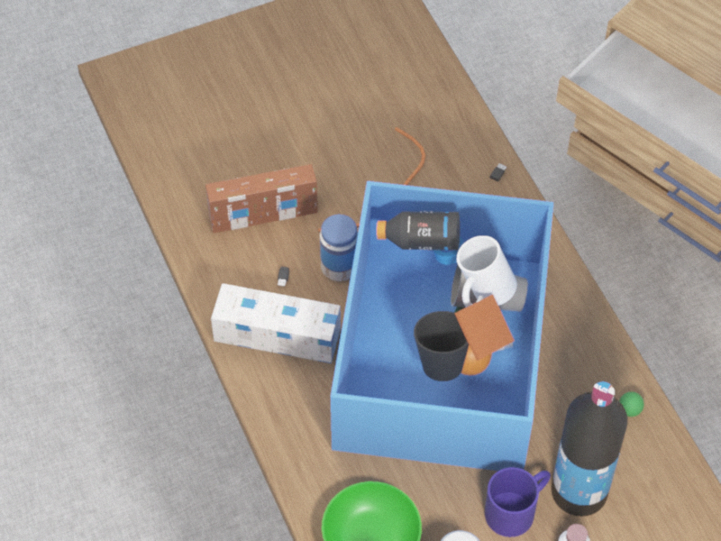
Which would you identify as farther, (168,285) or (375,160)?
(168,285)

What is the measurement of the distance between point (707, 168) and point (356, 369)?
988 millimetres

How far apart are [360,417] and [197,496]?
875mm

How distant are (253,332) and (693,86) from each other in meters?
1.223

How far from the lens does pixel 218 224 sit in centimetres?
293.7

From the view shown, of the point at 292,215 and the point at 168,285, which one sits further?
the point at 168,285

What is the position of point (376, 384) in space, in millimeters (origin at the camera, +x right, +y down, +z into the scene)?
(25, 182, 2790)

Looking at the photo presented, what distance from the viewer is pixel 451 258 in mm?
2791

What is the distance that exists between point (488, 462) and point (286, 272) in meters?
0.481

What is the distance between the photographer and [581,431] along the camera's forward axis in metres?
2.472

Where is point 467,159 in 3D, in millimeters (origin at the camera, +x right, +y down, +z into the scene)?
(186, -194, 3042)

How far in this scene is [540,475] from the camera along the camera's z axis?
103.34 inches

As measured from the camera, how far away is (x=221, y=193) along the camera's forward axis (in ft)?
9.472

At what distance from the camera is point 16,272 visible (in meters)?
3.696

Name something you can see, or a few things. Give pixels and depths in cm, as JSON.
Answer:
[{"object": "ball", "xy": [632, 403], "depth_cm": 273.3}, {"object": "box", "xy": [262, 198], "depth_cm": 290.5}]

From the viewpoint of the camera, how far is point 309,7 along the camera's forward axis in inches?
127.30

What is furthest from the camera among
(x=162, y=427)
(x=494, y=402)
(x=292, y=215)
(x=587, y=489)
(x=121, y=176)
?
(x=121, y=176)

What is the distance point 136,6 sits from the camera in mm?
4108
